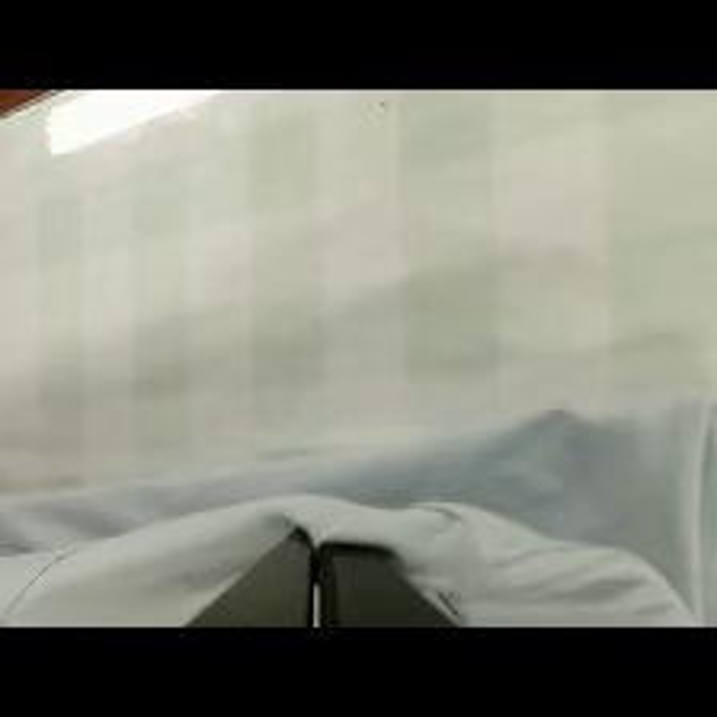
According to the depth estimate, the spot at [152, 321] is three hundred sixty-five millimetres from the camera.
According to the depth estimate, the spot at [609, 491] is two hundred forty-three millimetres from the camera.
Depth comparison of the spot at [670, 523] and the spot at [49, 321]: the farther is the spot at [49, 321].
